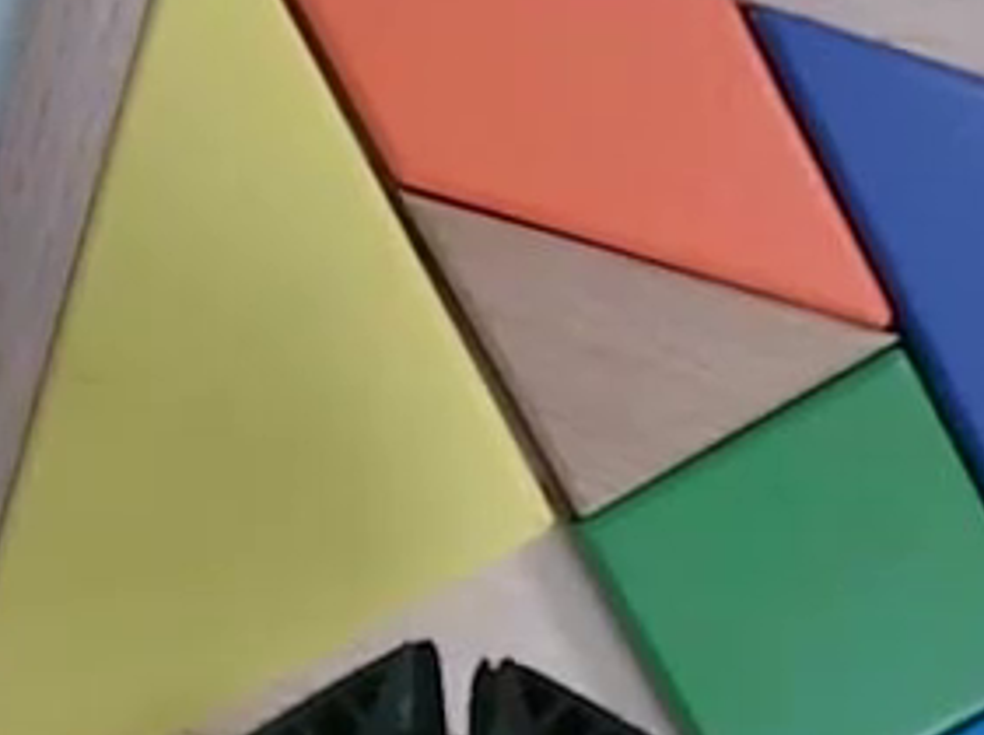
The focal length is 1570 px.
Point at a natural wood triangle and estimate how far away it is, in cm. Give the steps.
Pixel: (642, 355)
Endpoints: (578, 504), (650, 262)
Apparent size = √((650 - 578)² + (504 - 262)²) = 252 px
Physical size ≈ 2.4 cm
Depth = focal length × physical size / apparent size = 1570 × 2.4 / 252 = 15.0 cm
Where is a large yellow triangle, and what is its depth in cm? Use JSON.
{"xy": [218, 425], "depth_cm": 15.5}
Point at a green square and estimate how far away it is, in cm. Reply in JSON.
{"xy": [817, 589], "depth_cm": 15.5}
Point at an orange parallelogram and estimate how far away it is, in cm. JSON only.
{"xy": [551, 61], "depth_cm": 15.1}
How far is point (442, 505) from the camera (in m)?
0.156
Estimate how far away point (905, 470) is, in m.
0.155
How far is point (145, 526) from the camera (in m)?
0.155
